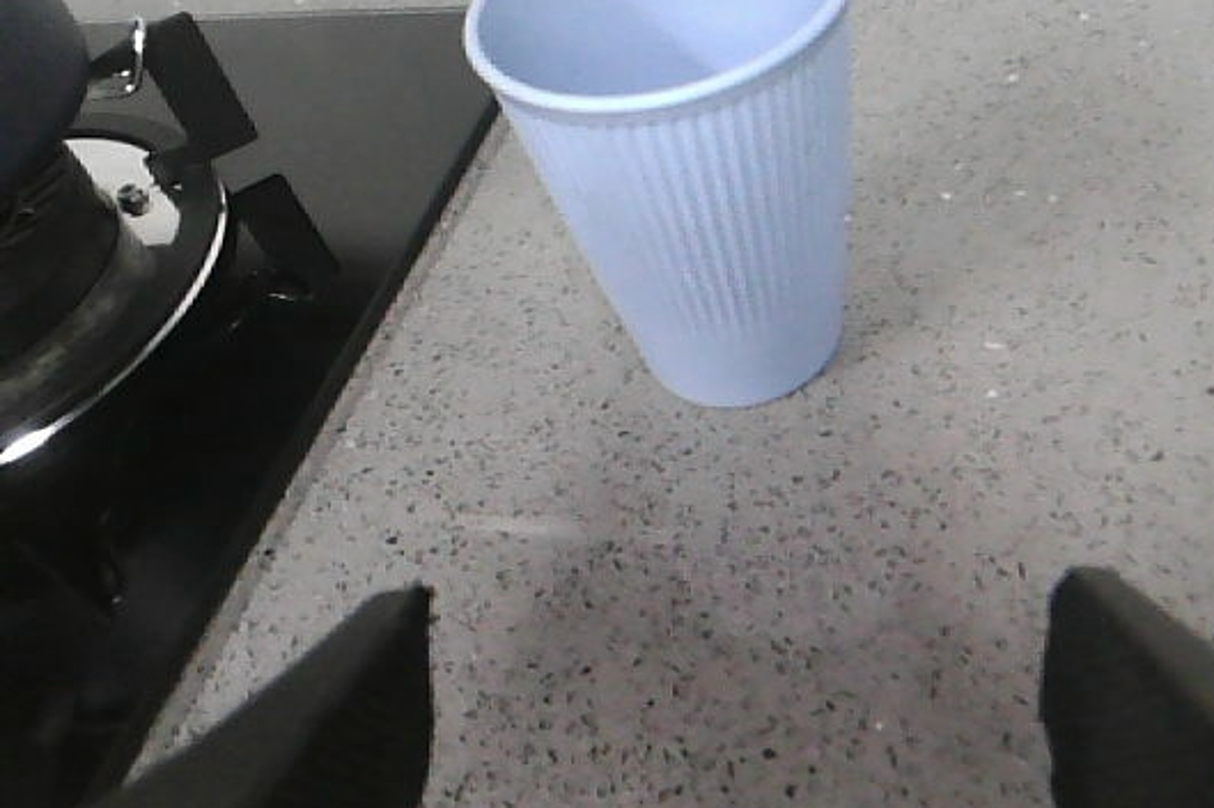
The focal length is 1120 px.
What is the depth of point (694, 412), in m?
0.297
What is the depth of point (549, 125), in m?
0.217
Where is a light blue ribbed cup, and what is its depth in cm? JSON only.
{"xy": [678, 150], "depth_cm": 21.6}
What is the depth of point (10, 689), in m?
0.266
